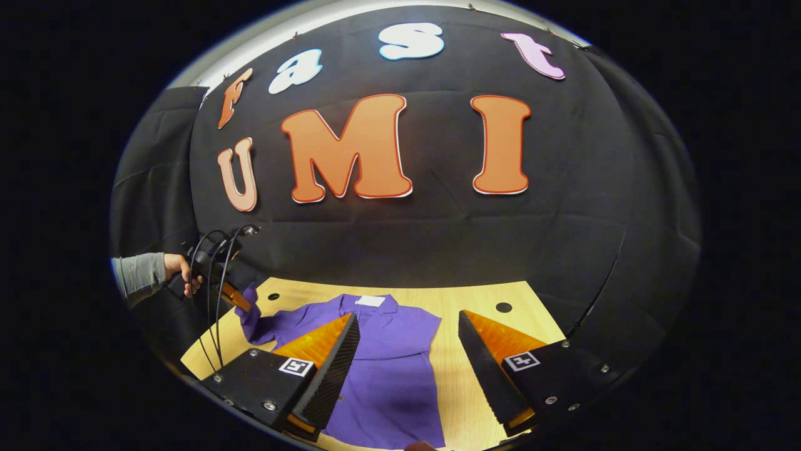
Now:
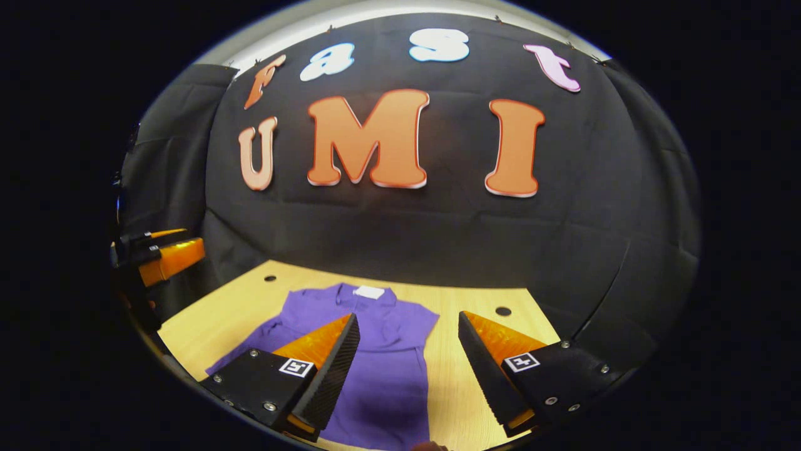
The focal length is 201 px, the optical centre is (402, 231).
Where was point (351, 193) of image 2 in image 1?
[338, 208]
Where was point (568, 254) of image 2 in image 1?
[564, 245]
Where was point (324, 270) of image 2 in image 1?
[324, 283]
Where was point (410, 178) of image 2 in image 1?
[395, 188]
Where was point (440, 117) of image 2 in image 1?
[419, 120]
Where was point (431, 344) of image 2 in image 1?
[436, 348]
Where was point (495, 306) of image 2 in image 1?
[495, 303]
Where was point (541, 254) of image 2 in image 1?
[537, 248]
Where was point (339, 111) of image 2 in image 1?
[313, 124]
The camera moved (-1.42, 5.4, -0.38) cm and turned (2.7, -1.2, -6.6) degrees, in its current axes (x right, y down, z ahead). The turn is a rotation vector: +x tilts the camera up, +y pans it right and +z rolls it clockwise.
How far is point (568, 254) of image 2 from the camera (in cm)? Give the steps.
In image 1: (564, 245)
Lens distortion: too large to triangulate
Estimated depth ~ 51.5 cm
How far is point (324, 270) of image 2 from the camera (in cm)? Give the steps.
In image 1: (324, 283)
Lens distortion: too large to triangulate
Estimated depth ~ 74.6 cm
